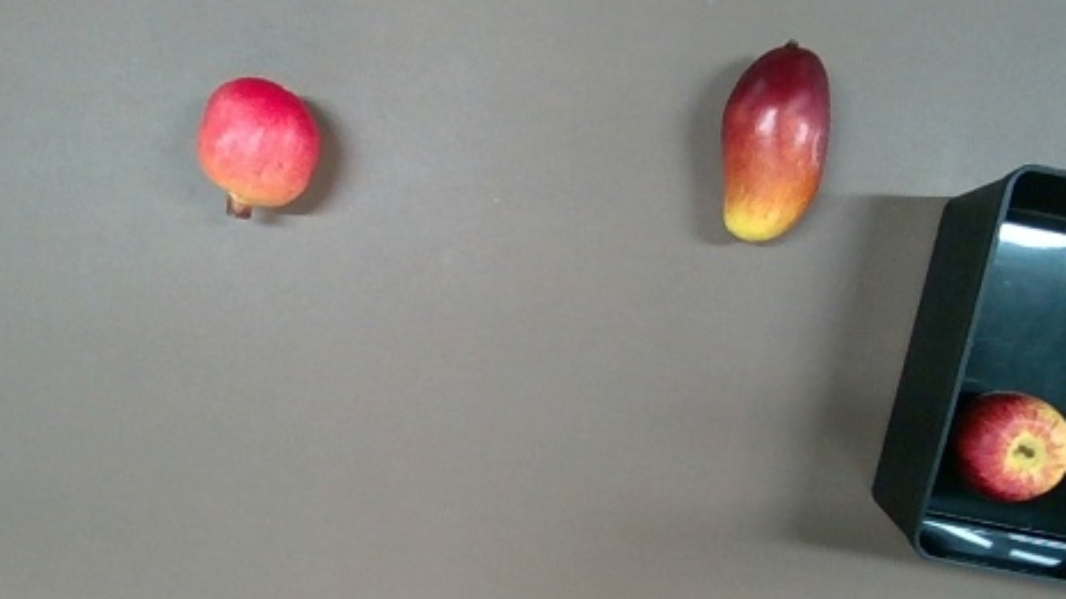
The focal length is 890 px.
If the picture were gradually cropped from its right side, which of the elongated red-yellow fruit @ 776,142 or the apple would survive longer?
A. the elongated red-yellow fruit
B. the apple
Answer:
A
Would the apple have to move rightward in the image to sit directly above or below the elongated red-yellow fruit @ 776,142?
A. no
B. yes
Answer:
A
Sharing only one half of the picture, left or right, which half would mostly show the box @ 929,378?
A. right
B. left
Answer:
A
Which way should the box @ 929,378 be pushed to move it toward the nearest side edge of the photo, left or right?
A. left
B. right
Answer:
B
